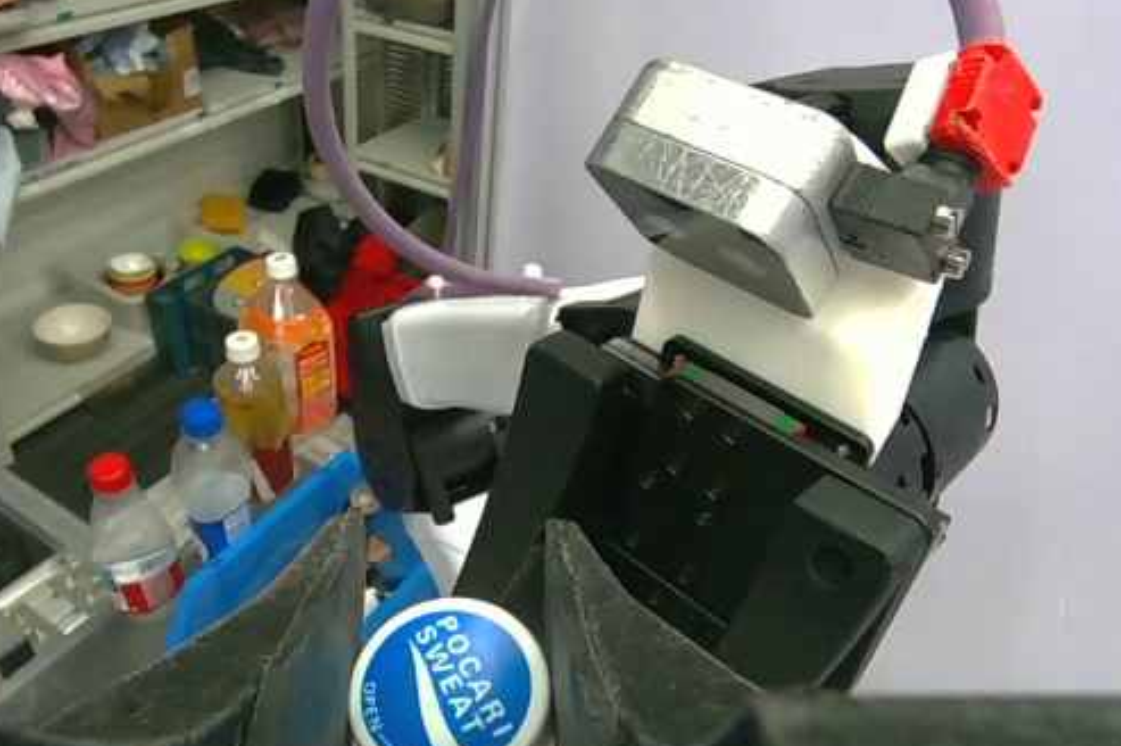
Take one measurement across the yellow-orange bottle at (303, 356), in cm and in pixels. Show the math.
Real size ≈ 16.7 cm
Endpoints: (266, 283), (333, 414)
Size in the image = √((333 - 266)² + (414 - 283)²) = 147 px
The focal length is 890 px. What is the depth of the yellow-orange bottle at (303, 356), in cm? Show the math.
Distance from the camera = focal length × real size / size in the image = 890 × 16.7 / 147 = 101.1 cm
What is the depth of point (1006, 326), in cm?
55.0
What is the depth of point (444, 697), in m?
0.125
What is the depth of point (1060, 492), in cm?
58.1
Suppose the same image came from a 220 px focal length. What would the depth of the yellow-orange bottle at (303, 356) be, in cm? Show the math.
Distance from the camera = focal length × real size / size in the image = 220 × 16.7 / 147 = 25.0 cm
